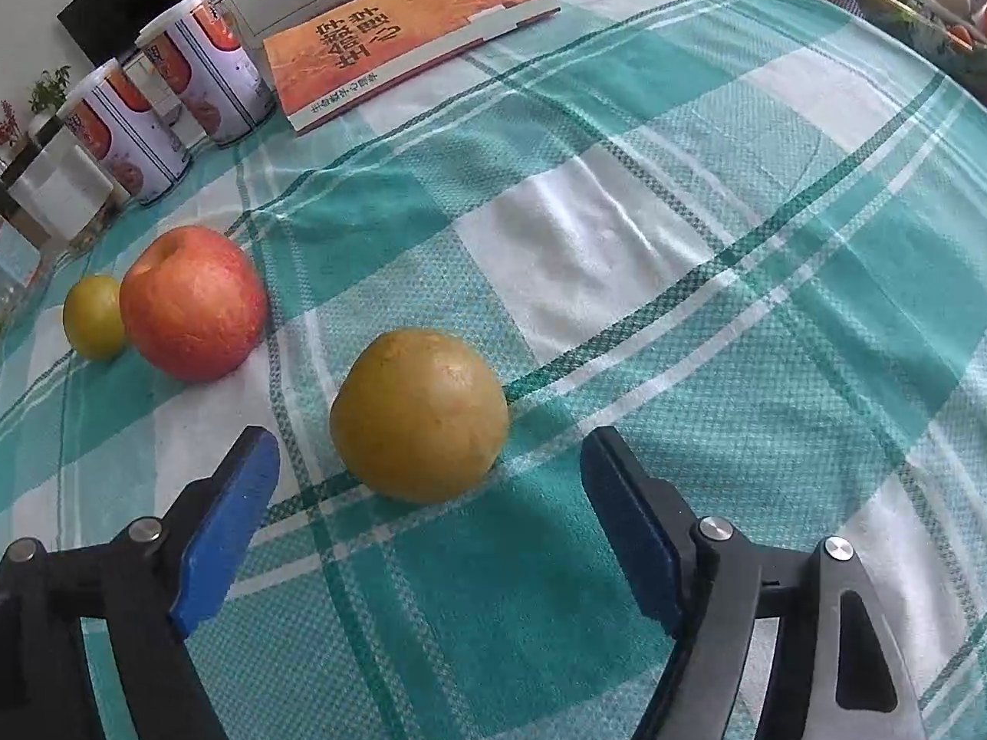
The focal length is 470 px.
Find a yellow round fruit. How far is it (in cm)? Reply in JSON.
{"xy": [420, 416], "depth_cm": 11.1}
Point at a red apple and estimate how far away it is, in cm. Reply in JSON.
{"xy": [193, 312], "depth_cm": 16.8}
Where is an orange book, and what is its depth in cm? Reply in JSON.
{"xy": [406, 25], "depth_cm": 28.7}
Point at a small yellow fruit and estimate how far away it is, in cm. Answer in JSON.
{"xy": [93, 317], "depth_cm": 21.8}
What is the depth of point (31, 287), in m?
0.345
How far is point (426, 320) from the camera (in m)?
0.173
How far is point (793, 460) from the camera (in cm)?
10.1
